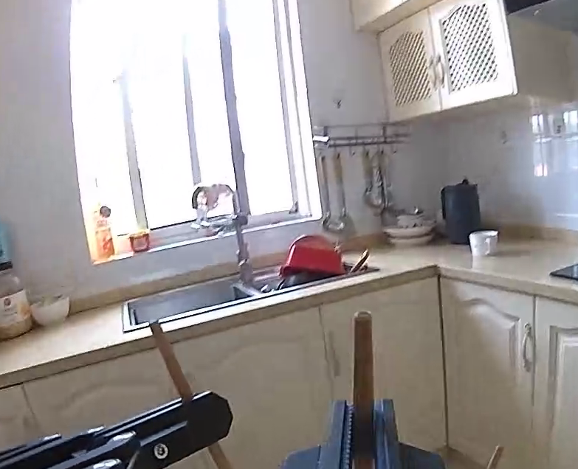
The point at (281,52) nearer to the lens than the point at (455,15)?
No.

In this picture, how far from the camera is the point at (421,192) (cm)? Digits only.
205

Could you estimate how far the point at (219,15) is from the camera (cm)? Digits only.
179

Estimate the camera's range to the point at (438,15). (in cm) Digits only.
156

Estimate the distance between the camera and the point at (421,151). (in cm) Digits only.
205

Looking at this photo, what's the depth of the point at (299,386) (cm)? Digits only.
125

What's the spatial distance between the point at (299,386) and the point at (421,192) (cm)? Digits only.
117

Estimate how far the point at (281,52) lies from the point at (438,15) in the physical scene. (in cm) Digits only.
69

